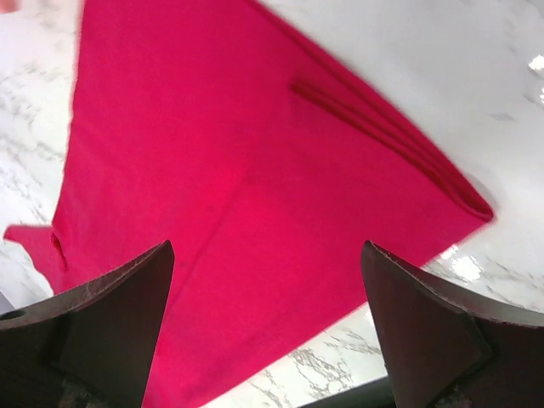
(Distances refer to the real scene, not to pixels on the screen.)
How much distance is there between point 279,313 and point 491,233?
0.614ft

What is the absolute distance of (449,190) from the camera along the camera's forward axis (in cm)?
18.5

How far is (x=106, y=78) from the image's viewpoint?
297mm

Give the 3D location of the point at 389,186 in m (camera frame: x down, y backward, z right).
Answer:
(-0.011, -0.202, 0.073)

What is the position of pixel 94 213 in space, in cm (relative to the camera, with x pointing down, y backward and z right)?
(1.1, -41.0, -21.8)

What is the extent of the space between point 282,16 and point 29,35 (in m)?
0.293

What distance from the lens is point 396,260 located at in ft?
0.387

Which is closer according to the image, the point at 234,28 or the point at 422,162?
the point at 422,162

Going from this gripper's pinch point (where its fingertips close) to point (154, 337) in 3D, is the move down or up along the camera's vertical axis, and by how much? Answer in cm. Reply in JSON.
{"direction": "down", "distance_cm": 2.9}

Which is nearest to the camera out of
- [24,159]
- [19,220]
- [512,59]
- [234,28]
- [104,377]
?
[104,377]

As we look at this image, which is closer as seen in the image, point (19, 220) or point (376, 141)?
point (376, 141)

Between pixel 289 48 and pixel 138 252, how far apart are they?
0.967 feet

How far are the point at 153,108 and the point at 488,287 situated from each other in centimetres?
27.7

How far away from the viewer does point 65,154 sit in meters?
0.393

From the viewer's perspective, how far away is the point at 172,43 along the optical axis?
0.244m

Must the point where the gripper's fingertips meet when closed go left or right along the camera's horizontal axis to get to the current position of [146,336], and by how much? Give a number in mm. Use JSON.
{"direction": "left", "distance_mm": 42}

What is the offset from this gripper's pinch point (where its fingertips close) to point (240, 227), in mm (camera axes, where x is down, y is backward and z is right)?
(-2, -135, -23)

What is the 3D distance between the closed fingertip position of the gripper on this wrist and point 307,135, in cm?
9.8

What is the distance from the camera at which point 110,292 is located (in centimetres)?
9.1

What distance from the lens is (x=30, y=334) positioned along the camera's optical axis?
2.39 inches

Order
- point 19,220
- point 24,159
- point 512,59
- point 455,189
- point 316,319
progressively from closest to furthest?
point 512,59 → point 455,189 → point 316,319 → point 24,159 → point 19,220

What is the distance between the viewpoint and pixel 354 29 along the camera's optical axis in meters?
0.177

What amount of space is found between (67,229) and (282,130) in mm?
391

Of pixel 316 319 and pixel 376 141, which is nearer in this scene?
pixel 376 141

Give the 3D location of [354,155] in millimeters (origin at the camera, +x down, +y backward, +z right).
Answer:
(-31, -205, 52)

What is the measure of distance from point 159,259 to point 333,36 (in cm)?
14.9

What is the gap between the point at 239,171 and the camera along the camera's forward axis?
0.852 feet
